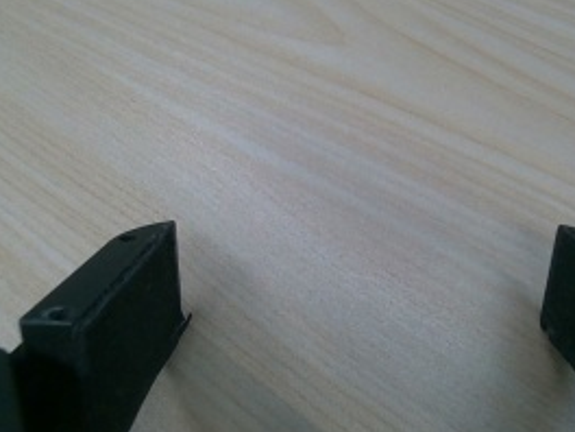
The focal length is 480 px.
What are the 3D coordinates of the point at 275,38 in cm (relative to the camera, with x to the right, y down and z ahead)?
(-0.4, -5.5, 14.7)

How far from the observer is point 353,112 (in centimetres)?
13.2

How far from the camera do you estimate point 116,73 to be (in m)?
0.143

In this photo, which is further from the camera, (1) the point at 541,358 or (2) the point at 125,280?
(1) the point at 541,358

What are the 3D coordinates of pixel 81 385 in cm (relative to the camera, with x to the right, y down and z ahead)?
(-2.7, 2.2, 6.3)

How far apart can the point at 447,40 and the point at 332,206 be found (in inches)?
2.74

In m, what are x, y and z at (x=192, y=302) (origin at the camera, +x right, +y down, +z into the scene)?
(-0.021, 0.020, 0.110)

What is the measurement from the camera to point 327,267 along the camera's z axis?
0.363 feet

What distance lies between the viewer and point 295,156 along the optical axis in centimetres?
12.6

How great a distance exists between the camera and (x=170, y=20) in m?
0.153

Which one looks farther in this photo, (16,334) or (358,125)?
(358,125)

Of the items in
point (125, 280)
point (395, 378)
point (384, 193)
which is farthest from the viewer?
point (384, 193)

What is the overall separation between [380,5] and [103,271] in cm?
12.5

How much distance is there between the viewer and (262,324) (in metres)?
0.106

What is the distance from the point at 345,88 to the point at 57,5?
3.93 inches

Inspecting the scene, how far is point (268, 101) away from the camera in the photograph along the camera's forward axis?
0.444ft

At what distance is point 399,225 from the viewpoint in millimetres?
116

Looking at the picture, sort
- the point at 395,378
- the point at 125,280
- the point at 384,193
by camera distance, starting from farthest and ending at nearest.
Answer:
1. the point at 384,193
2. the point at 395,378
3. the point at 125,280

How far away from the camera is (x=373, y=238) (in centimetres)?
11.4

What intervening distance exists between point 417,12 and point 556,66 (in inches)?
1.82

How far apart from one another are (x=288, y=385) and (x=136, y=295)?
0.041 metres

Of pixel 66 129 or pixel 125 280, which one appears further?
pixel 66 129

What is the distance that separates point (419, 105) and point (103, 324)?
4.00 inches
